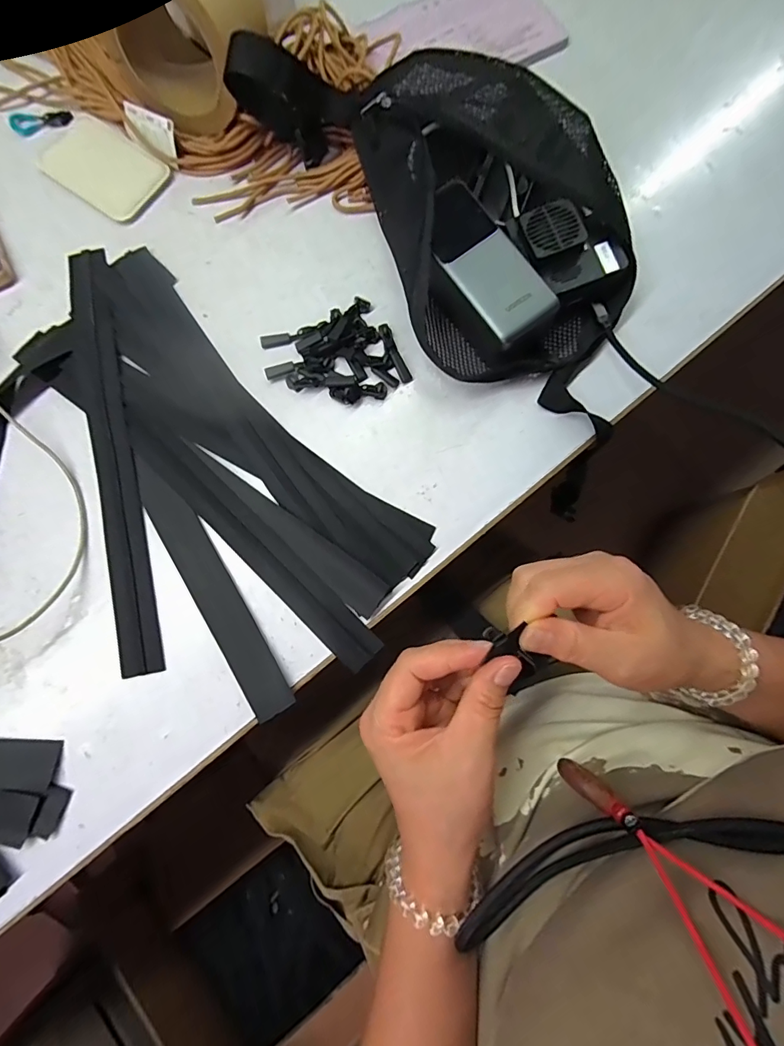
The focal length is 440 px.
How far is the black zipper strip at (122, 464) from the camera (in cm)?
34.6
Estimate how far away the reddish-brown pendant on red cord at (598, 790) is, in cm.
22.2
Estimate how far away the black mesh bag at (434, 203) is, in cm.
35.2
